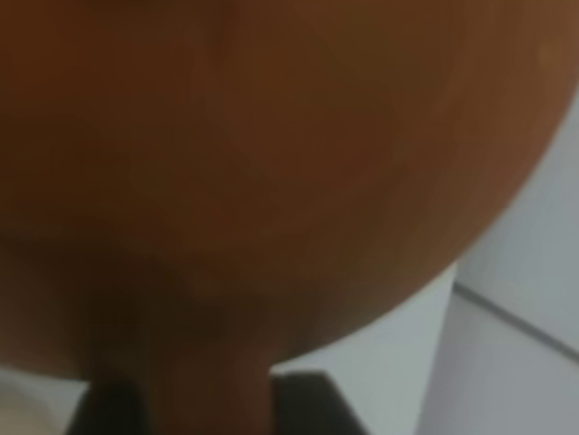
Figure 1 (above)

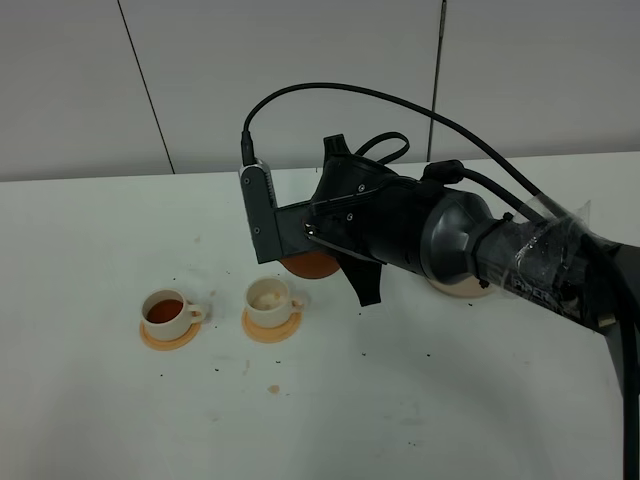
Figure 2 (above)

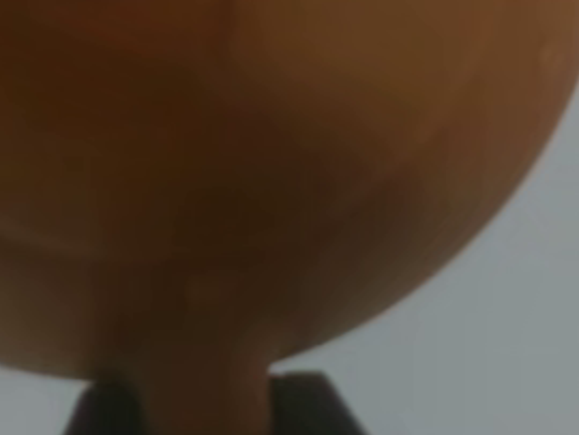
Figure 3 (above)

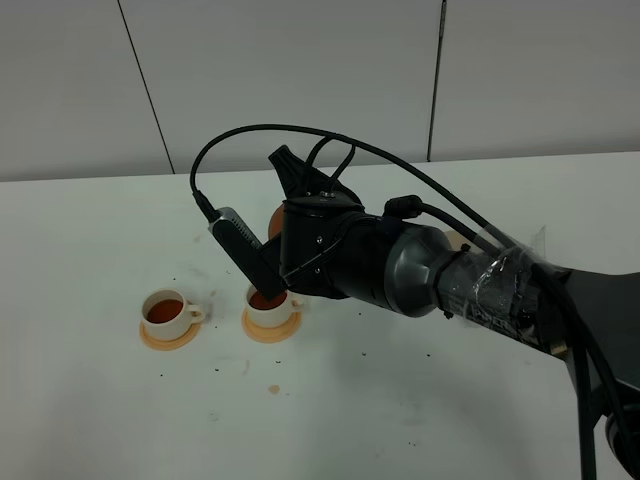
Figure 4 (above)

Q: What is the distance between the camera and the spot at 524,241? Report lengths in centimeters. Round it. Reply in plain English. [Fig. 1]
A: The depth is 45 centimeters.
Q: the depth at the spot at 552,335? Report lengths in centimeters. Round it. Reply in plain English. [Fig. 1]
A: 45 centimeters.
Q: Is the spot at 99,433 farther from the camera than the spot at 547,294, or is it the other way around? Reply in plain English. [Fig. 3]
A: That would be the spot at 547,294.
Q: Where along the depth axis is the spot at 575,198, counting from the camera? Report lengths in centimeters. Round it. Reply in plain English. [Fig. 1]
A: The spot at 575,198 sits about 44 centimeters away.
